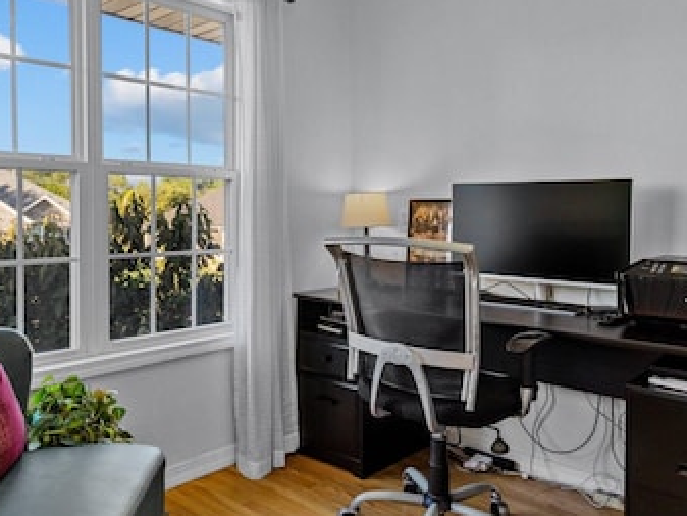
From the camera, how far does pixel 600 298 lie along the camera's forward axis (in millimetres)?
2881

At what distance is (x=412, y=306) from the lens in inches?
88.4

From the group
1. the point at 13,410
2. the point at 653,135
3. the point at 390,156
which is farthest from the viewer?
the point at 390,156

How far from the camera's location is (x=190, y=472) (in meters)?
2.91

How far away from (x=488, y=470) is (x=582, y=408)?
540 mm

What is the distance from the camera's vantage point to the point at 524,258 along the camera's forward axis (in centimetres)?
291

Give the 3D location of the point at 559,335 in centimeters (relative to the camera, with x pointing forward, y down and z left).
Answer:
(240, 26, -76)

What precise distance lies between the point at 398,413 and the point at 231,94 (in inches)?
66.3

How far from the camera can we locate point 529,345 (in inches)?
88.5

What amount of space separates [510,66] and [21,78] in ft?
7.34

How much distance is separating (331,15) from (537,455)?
2.52m

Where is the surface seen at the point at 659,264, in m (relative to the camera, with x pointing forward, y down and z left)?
(2.37, 0.01, -1.09)

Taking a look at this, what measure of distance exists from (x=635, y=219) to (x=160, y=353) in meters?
2.11

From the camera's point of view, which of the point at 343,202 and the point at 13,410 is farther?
the point at 343,202

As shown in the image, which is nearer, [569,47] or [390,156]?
[569,47]

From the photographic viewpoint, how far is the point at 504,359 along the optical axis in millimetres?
2773

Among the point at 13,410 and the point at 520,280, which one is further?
the point at 520,280

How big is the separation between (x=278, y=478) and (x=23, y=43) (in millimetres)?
2195

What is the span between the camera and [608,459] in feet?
9.74

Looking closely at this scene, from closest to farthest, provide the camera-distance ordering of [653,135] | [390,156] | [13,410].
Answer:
[13,410], [653,135], [390,156]

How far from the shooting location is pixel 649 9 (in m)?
2.71

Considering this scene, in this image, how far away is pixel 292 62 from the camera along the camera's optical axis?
3265 millimetres

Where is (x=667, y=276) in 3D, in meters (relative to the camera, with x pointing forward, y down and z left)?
(2.28, 0.05, -1.07)
